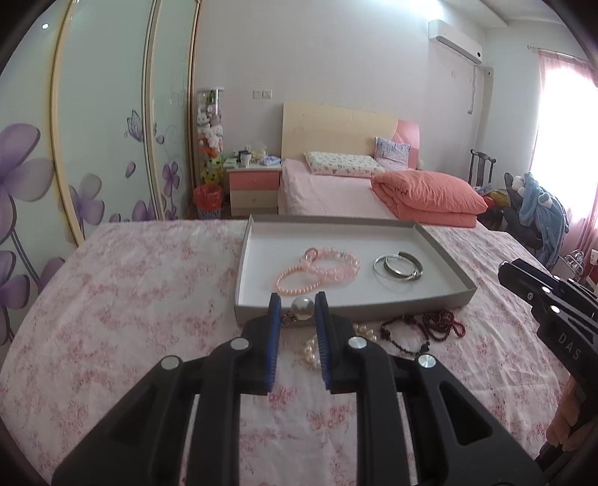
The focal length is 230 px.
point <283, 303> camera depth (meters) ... 0.261
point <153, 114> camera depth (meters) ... 1.051
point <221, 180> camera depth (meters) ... 1.924
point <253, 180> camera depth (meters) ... 1.848
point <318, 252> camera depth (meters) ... 0.335
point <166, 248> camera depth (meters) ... 0.338
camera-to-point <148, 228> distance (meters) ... 0.388
